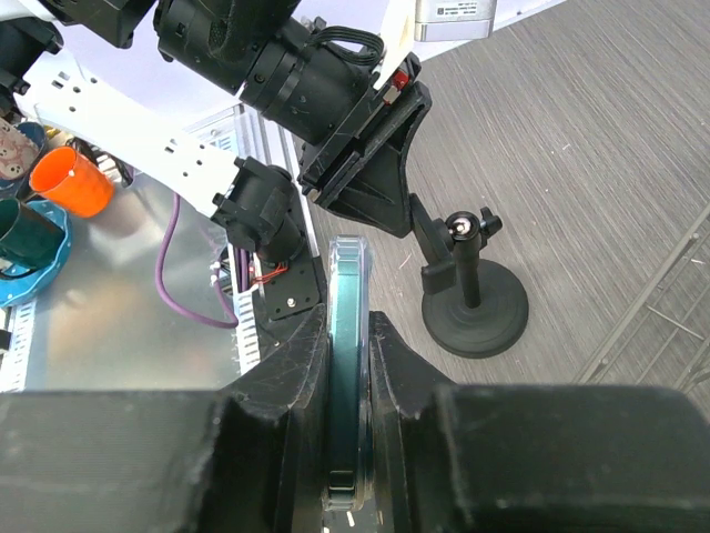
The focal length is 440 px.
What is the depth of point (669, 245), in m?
0.45
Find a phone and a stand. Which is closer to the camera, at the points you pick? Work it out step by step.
Phone: at (442, 19), depth ≈ 22.0 cm
Stand: at (474, 304), depth ≈ 45.0 cm
Depths: 22.0 < 45.0
Closer to the camera: phone
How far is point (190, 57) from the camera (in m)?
0.23
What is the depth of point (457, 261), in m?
0.35
